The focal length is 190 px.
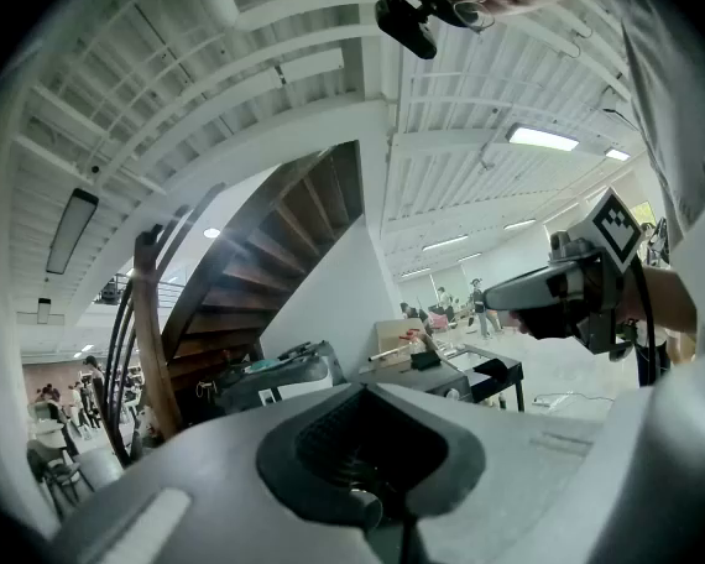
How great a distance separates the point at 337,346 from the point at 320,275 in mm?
895

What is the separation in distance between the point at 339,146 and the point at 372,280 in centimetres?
147.8

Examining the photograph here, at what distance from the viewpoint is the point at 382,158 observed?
133.0cm

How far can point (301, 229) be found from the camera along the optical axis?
1.68 metres

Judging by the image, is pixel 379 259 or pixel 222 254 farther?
pixel 379 259

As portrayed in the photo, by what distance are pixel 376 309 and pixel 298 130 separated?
1886 millimetres

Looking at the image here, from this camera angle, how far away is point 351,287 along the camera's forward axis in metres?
2.25

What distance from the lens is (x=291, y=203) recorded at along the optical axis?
138.3 cm

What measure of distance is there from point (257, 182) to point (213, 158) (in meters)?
0.33

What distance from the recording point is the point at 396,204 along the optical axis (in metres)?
2.54

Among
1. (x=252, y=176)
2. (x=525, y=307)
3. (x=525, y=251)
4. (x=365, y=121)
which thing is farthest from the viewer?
(x=525, y=251)

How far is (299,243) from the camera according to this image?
1.76 m

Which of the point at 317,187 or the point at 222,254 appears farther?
the point at 317,187

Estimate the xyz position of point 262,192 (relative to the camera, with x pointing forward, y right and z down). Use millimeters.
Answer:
(1092, -582, -584)

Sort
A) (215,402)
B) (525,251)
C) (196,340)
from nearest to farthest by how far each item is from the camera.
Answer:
1. (215,402)
2. (196,340)
3. (525,251)

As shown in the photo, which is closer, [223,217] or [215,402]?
[215,402]

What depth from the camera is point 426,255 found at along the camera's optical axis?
167.09 inches

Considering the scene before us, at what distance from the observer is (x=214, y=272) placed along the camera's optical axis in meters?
1.05

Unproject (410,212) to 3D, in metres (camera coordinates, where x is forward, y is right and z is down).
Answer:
(2.856, 0.925, -1.146)

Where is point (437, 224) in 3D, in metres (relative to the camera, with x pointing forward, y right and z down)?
(3.432, 1.676, -1.164)

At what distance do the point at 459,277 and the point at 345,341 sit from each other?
151.91 inches

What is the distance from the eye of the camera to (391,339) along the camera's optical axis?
196.5 centimetres

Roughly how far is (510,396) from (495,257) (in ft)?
14.56
